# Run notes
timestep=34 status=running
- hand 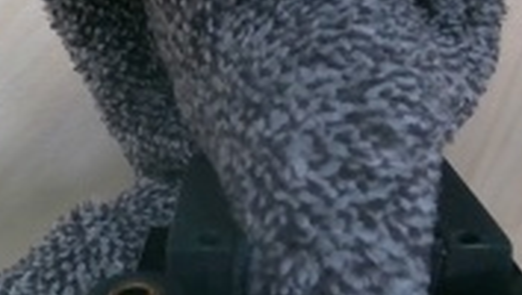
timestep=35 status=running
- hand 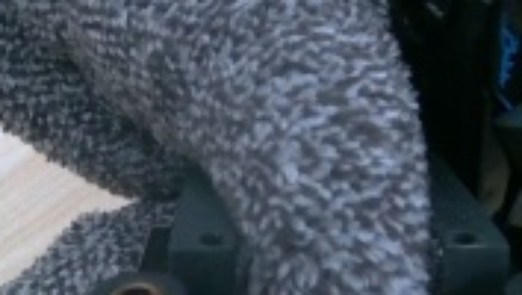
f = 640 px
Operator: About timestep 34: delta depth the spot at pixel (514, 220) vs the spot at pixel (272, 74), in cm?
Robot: I'd say 10.6 cm.
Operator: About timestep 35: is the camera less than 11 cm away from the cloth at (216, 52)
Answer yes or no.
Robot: yes
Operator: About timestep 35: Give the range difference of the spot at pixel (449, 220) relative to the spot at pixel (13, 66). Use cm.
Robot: Close to -2.2 cm.
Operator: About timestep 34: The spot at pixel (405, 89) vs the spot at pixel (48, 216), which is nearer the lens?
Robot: That would be the spot at pixel (405, 89).
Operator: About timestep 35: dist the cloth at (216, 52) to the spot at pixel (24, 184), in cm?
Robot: Around 14.4 cm.
